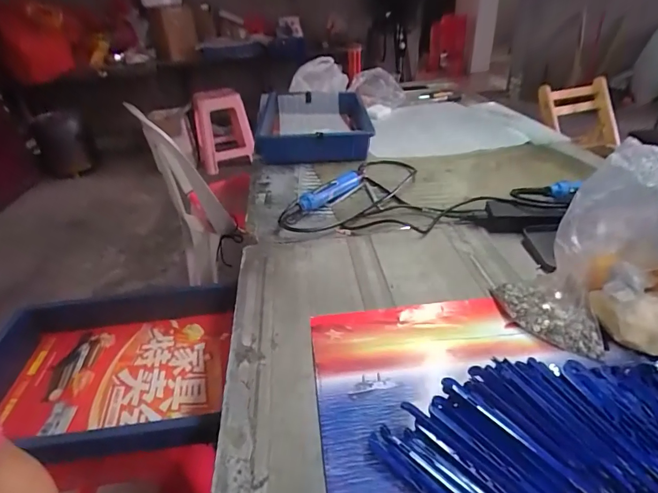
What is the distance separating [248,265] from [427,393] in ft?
1.11

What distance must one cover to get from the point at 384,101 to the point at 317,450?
1.22 m

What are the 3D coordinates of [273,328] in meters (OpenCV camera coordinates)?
(-0.071, 0.105, 0.505)

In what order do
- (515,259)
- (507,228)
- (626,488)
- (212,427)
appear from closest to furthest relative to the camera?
(626,488)
(212,427)
(515,259)
(507,228)

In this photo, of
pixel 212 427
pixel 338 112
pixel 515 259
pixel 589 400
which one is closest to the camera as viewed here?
pixel 589 400

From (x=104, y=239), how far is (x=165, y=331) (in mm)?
1374

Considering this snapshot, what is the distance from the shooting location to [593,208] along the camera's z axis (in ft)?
1.44

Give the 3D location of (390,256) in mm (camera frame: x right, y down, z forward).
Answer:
(98, 16, 626)

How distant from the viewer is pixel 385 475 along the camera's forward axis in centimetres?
34.9

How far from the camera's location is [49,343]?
735mm

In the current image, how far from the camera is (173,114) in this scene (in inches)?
102.22

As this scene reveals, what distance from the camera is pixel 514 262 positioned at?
0.60m

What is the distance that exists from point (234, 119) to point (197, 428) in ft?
7.14

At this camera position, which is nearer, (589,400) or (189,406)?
(589,400)

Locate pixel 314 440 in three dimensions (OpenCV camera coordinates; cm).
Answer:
(-1.3, 18.5, 37.6)

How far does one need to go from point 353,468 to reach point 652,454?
248 mm

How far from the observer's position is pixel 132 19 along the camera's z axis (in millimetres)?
2372

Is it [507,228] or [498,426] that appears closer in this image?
[498,426]

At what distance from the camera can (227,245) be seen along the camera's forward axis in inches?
46.34

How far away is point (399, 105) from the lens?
4.484 feet

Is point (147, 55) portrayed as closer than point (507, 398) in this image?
No

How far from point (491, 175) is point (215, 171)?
202.6 centimetres

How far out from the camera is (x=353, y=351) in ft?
1.54
